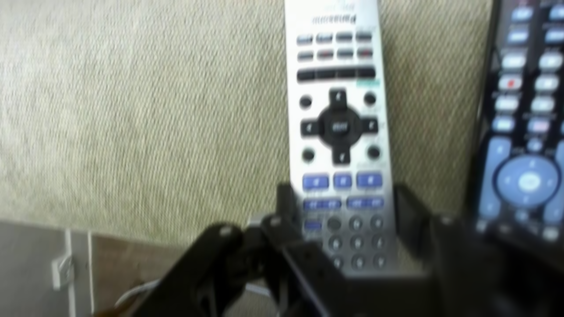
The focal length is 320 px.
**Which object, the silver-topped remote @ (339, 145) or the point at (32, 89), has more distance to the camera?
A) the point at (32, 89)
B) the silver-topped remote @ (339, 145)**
A

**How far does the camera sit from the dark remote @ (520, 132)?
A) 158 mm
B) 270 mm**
A

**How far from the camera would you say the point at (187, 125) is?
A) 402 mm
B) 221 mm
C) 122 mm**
B

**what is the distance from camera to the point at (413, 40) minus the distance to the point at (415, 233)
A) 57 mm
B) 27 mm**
A

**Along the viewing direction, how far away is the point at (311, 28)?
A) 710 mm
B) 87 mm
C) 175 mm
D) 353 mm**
C

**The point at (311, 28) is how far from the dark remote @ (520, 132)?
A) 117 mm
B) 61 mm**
A

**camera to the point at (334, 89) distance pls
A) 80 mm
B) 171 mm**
B

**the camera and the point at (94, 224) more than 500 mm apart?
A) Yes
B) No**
B

